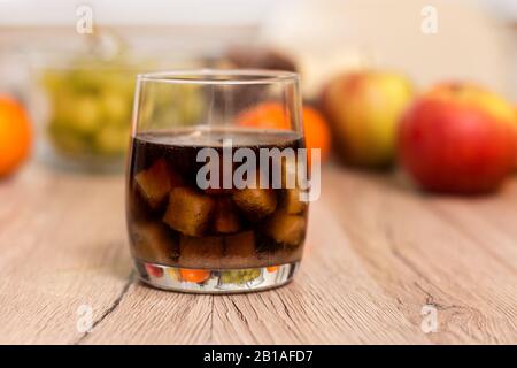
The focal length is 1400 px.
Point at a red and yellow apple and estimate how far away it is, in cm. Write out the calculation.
Pixel: (365, 115)
Edges: (360, 166), (371, 71)
Apparent size = sqrt((371 - 360)^2 + (166 - 71)^2) = 96 px
True size: about 6.6 cm
Distance = focal length * true size / apparent size = 1400 * 6.6 / 96 = 96.2 cm
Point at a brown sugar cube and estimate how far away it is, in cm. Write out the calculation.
Pixel: (188, 211)
Edges: (169, 201), (209, 220)
Apparent size = sqrt((209 - 169)^2 + (220 - 201)^2) = 44 px
True size: about 1.9 cm
Distance = focal length * true size / apparent size = 1400 * 1.9 / 44 = 60.5 cm
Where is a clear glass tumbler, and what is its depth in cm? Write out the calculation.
Pixel: (216, 181)
Edges: (214, 291), (221, 70)
Apparent size = sqrt((221 - 214)^2 + (291 - 70)^2) = 221 px
True size: about 9.5 cm
Distance = focal length * true size / apparent size = 1400 * 9.5 / 221 = 60.2 cm
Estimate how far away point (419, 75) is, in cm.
131.1
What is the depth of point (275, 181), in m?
0.60
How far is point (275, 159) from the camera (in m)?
0.60
